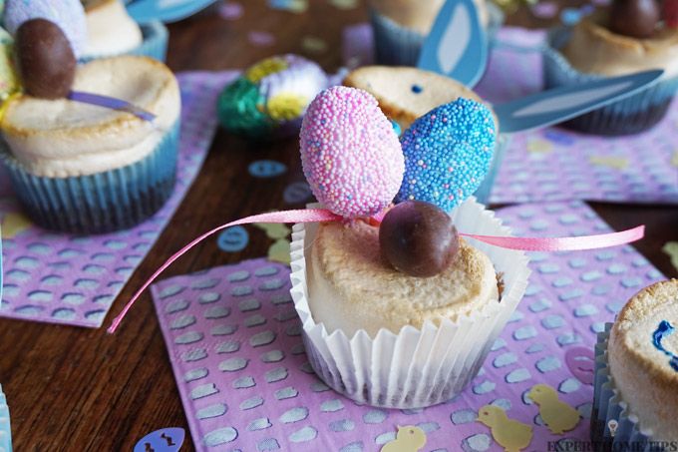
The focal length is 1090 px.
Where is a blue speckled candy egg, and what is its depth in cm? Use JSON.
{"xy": [448, 154], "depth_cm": 32.4}
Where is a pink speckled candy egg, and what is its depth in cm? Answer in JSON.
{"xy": [350, 153], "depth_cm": 30.9}
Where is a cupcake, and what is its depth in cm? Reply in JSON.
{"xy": [402, 257], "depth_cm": 30.7}
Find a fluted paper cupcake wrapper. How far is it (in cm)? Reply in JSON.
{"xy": [412, 348], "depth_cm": 30.7}
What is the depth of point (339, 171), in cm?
31.1
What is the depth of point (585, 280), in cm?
38.0
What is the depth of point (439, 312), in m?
0.30
